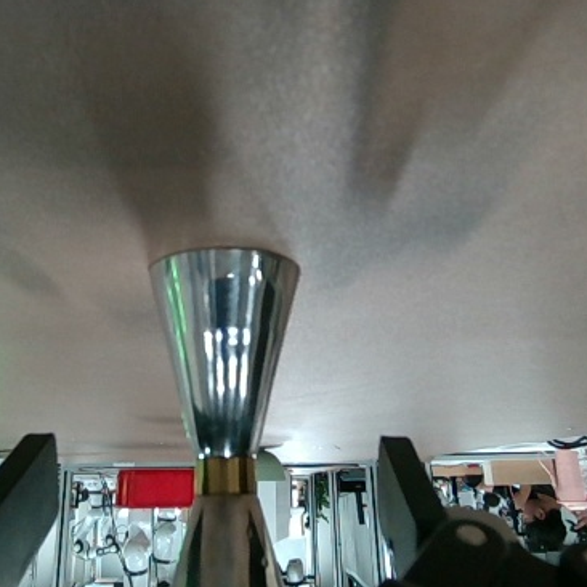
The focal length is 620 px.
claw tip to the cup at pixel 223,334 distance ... 4 cm
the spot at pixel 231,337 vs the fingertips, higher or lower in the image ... higher
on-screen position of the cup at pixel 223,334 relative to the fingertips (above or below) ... above
